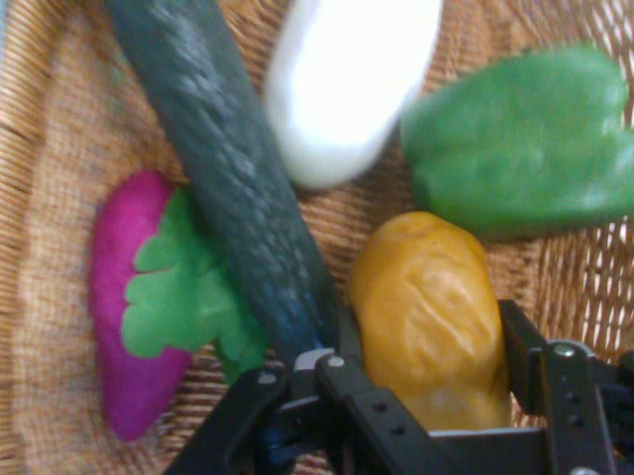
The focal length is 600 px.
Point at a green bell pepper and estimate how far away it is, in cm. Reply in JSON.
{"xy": [519, 148], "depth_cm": 19.4}
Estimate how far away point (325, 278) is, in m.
0.221
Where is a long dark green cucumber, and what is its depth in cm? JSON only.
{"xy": [232, 188], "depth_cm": 19.8}
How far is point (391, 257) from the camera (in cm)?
17.4
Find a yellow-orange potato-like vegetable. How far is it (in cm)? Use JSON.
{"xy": [429, 315], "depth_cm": 15.8}
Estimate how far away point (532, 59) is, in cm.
19.8
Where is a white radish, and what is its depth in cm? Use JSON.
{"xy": [342, 79], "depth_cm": 22.3}
